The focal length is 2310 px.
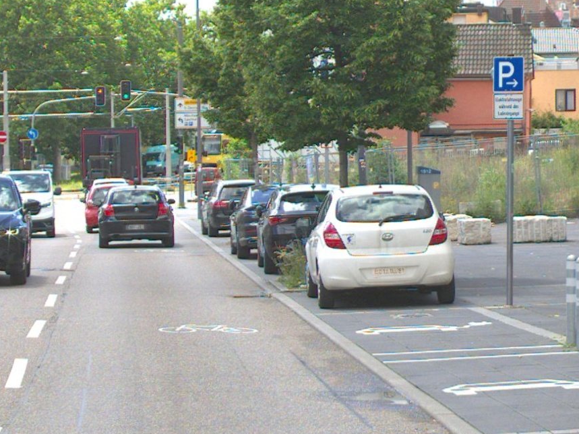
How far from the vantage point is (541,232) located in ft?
153

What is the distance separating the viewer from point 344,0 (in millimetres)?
33810

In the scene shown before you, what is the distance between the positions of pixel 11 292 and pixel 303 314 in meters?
5.74

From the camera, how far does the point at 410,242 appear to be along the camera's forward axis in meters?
28.1

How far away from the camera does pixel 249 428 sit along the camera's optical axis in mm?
15236

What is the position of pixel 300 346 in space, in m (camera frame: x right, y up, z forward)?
(0.11, -1.26, 22.51)

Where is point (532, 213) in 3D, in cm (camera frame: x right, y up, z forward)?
(586, 8, 5553)

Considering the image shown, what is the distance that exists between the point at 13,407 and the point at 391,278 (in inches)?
474

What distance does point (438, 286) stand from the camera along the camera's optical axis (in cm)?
2852

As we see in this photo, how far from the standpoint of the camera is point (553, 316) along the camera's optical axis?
25.2m

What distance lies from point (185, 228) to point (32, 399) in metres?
34.8

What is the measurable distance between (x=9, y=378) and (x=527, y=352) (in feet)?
15.5

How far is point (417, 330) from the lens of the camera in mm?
24235

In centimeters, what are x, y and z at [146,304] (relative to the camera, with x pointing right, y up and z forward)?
(-180, -110, 2924)

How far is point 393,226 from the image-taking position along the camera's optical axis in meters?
28.2

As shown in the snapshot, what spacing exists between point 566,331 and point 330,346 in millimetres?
2473

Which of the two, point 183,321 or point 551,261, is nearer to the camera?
point 183,321

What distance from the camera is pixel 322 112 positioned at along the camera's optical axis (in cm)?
3303

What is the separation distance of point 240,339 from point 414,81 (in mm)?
9946
